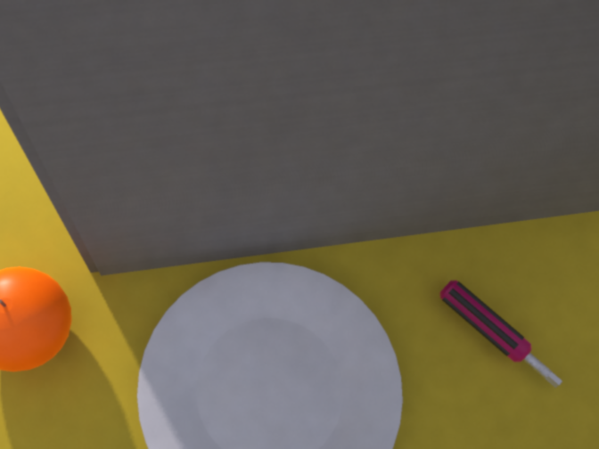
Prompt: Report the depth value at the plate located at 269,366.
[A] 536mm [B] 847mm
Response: [A]

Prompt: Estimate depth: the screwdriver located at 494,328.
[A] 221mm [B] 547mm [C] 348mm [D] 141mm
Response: [B]

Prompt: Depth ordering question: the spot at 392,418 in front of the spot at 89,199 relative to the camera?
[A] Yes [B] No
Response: [B]

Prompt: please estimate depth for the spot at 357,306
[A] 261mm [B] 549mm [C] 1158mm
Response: [B]

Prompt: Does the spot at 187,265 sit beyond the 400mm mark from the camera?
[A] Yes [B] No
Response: [A]

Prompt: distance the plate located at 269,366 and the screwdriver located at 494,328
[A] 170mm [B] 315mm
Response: [A]

